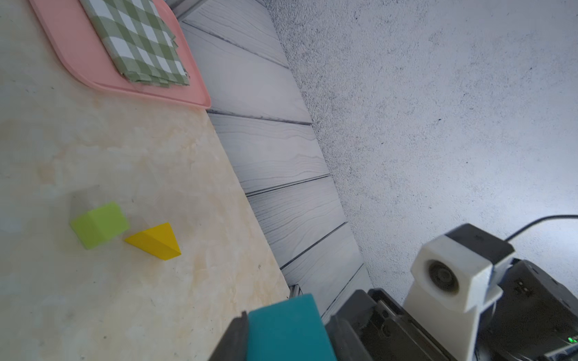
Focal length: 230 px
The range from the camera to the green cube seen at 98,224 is 207 mm.
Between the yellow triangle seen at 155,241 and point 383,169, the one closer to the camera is the yellow triangle seen at 155,241.
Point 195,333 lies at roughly 297 mm from the camera.
